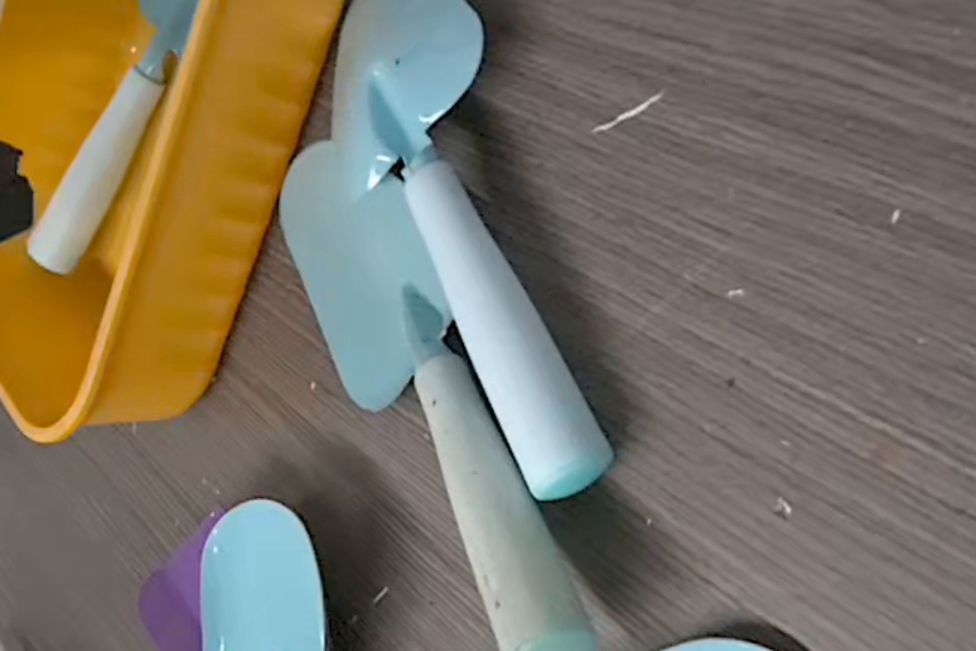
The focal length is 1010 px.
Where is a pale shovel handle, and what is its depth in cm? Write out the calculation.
Location: (92, 181)
Opposite edges: (42, 266), (149, 78)
Size in pixels = √((149 − 42)² + (266 − 78)²) = 216 px
Actual size ≈ 9.6 cm
Distance = focal length × actual size / size in pixels = 1010 × 9.6 / 216 = 44.9 cm
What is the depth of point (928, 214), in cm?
23.1
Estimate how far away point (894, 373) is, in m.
0.23
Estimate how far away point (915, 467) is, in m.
0.23
